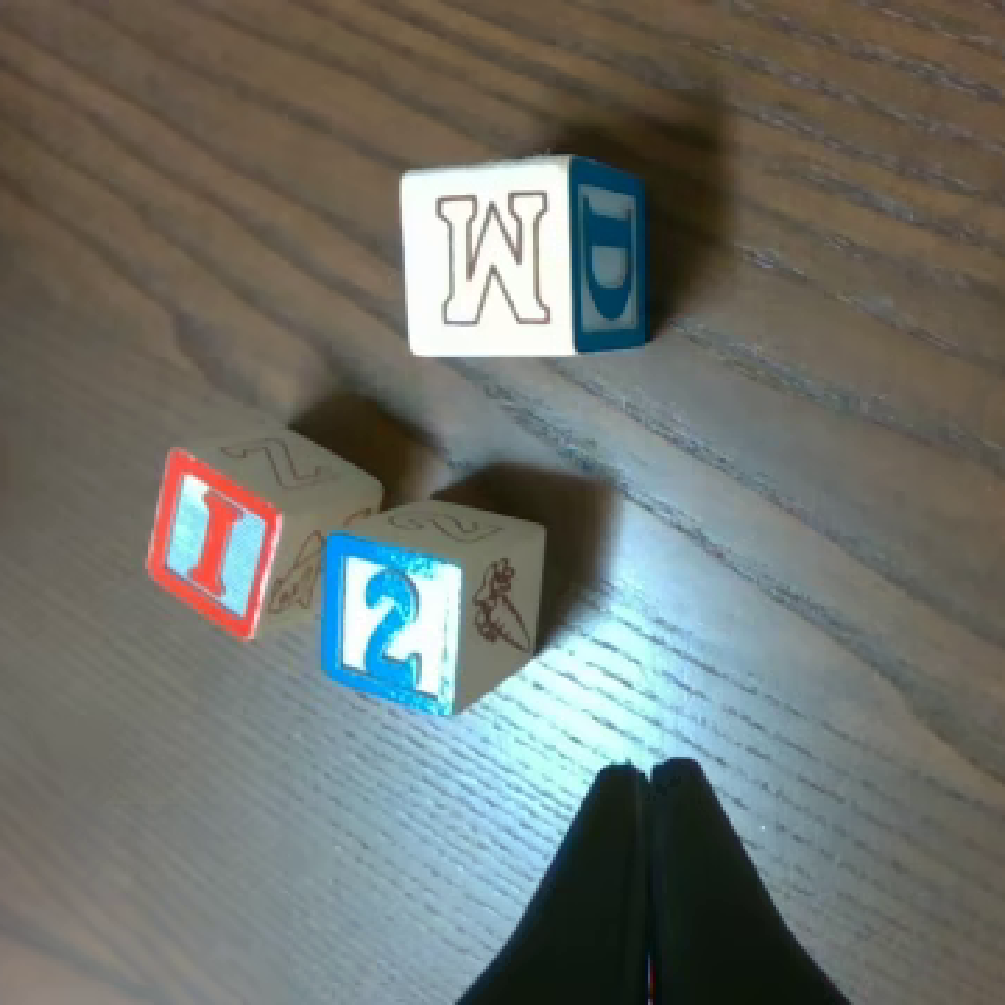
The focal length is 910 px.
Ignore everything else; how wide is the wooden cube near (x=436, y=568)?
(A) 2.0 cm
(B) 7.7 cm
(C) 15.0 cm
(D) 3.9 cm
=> D
